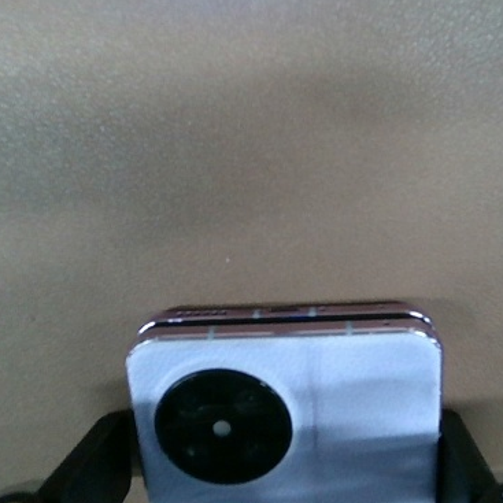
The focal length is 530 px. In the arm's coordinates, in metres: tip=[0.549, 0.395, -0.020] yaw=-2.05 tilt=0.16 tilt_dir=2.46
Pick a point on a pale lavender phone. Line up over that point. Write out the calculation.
Pale lavender phone: pixel (285, 428)
Going straight down, the gripper lands at: (280, 422)
Gap right in the image ~ 0.005 m
Gap up in the image ~ 0.023 m
Image right, in the arm's axes = (cos(yaw), sin(yaw)) = (cos(-2.05), sin(-2.05)) = (-0.461, -0.887)
Image up, in the arm's axes = (-sin(yaw), cos(yaw)) = (0.887, -0.461)
Move = gap right * image right + gap up * image up = 0.005 * (-0.461, -0.887) + 0.023 * (0.887, -0.461) = (0.018, -0.015) m
New position = tip + move = (0.549, 0.395) + (0.018, -0.015) = (0.567, 0.380) m
Distance to move = sqrt(0.018**2 + (-0.015)**2) = 0.023 m
Lined up before moving (within 0.02 m)? 0.023 >= 0.02, so no
